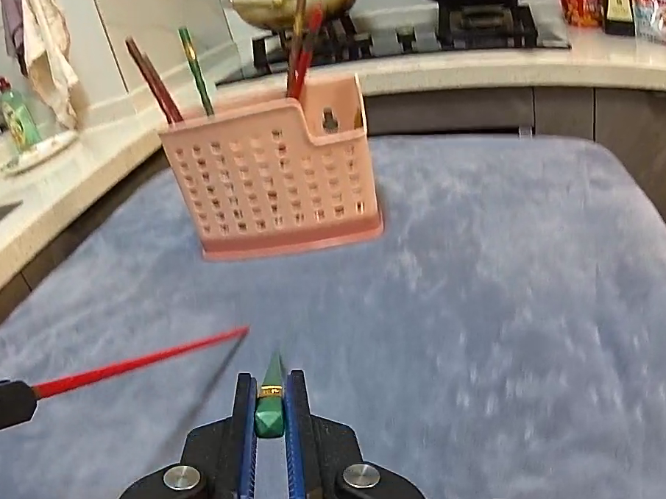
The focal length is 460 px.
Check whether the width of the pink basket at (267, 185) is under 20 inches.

Yes.

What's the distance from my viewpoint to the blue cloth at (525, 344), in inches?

11.0 inches.

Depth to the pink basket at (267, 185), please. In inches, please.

16.2 inches.

